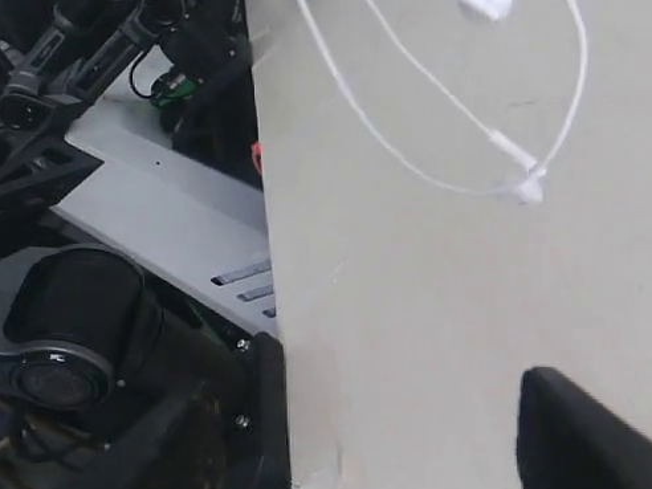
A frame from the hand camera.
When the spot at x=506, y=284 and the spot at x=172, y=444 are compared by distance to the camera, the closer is the spot at x=172, y=444.
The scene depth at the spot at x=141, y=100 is 1.310 m.
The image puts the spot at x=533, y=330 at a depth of 0.379 m.
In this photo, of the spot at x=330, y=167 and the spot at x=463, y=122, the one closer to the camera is the spot at x=463, y=122.
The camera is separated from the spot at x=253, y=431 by 0.462 m.
